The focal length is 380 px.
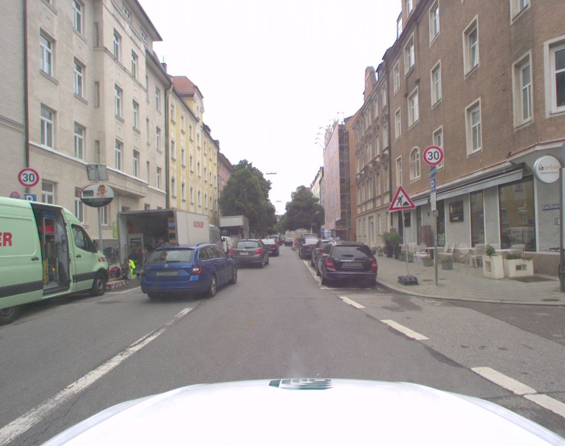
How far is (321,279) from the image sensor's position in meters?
12.7

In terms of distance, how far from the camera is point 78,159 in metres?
22.0

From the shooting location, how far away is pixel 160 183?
116 ft

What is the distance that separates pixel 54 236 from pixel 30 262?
1806 mm

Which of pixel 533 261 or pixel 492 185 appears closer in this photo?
pixel 533 261

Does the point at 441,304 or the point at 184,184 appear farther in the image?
the point at 184,184

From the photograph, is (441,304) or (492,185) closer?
(441,304)

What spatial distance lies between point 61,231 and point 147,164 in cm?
2353

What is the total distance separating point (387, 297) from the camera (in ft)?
31.7

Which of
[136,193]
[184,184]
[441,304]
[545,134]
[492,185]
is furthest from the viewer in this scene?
[184,184]

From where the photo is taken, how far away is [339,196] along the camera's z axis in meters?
47.7

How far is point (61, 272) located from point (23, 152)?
1011 cm

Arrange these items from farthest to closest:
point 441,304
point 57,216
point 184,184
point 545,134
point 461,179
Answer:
point 184,184
point 461,179
point 545,134
point 57,216
point 441,304

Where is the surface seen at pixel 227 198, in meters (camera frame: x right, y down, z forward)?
(-8.20, -3.72, 58.49)

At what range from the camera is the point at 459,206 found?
56.5 ft

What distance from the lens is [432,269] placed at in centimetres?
1486

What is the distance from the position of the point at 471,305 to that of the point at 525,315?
1.28 metres

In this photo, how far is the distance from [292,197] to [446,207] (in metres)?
58.5

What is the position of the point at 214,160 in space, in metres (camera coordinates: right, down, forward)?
(-10.57, -9.66, 60.52)

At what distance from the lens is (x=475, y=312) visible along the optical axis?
7.34 metres

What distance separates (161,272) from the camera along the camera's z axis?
9.26 meters

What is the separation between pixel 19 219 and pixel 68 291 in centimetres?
246

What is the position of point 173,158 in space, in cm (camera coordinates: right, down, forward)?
(-1085, -633, 3893)
